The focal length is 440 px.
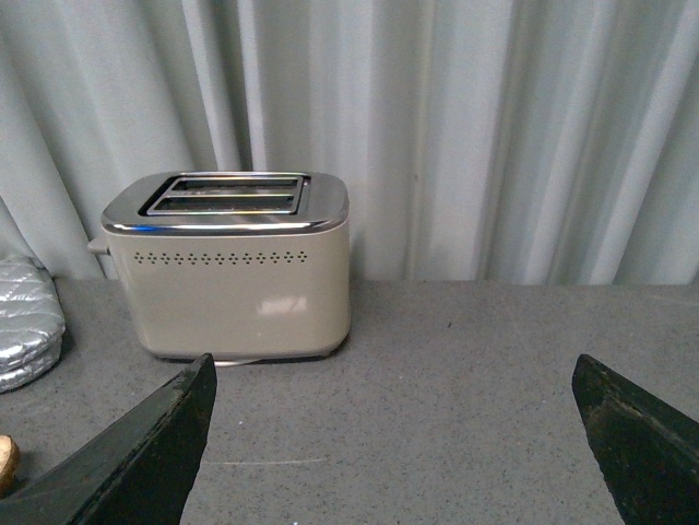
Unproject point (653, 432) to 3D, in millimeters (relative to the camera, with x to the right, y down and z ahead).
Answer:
(53, 29, 75)

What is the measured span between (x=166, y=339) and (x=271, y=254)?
0.168 metres

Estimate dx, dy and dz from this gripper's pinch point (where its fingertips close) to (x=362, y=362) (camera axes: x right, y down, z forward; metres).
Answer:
(0.006, 0.088, 0.407)

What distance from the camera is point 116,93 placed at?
522 mm

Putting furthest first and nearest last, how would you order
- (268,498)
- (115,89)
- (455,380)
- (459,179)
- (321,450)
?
(459,179) > (115,89) > (455,380) > (321,450) > (268,498)

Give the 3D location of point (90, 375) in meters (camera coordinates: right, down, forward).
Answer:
(-0.295, 0.122, 0.490)

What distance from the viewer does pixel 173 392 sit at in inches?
3.24

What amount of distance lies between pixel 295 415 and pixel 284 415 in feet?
0.036

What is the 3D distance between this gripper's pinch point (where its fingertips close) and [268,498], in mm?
323

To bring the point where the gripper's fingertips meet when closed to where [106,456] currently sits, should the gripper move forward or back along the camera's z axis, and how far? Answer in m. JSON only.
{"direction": "back", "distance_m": 0.034}

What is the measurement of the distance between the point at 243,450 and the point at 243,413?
0.044 meters

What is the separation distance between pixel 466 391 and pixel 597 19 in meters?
0.436

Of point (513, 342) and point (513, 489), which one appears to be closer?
point (513, 489)

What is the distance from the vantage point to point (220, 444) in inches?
16.14

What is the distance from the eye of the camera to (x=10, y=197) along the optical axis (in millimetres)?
590

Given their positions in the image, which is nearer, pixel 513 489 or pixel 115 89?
pixel 513 489

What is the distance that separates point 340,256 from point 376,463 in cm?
20.1

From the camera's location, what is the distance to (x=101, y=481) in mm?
62

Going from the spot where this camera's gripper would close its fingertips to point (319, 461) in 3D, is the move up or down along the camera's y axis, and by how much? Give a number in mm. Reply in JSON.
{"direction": "down", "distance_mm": 153}

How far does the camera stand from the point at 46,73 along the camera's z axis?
21.48 inches

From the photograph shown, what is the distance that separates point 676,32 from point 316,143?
1.477ft

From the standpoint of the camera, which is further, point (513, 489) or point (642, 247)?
point (642, 247)

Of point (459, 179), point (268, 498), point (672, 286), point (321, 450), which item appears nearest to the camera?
point (268, 498)

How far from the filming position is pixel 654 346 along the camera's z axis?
531 millimetres

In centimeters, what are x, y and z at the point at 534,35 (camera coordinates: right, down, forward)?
(22.7, -28.6, 53.1)

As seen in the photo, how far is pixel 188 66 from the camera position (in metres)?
0.542

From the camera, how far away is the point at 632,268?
683 millimetres
